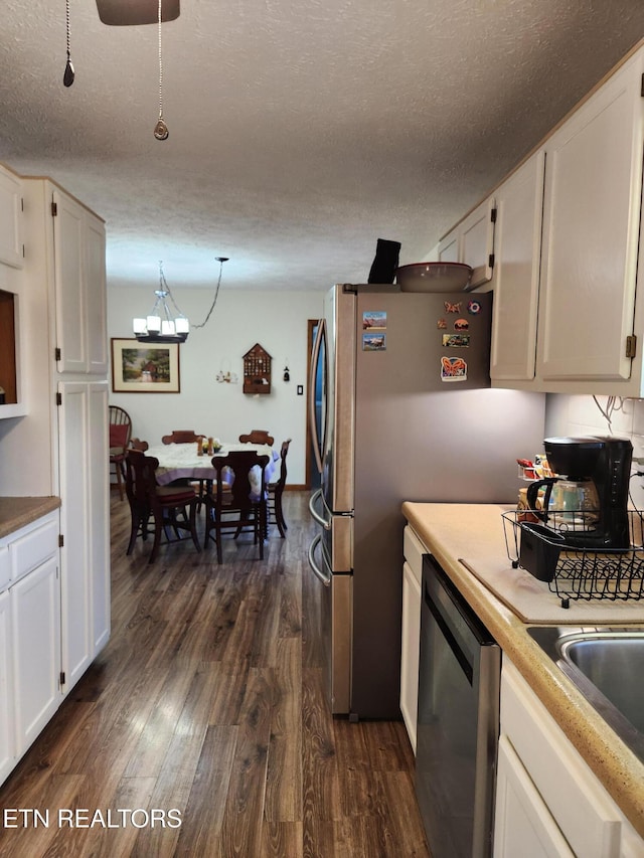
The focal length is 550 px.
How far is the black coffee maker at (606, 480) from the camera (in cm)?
151.3
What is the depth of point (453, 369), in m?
2.248
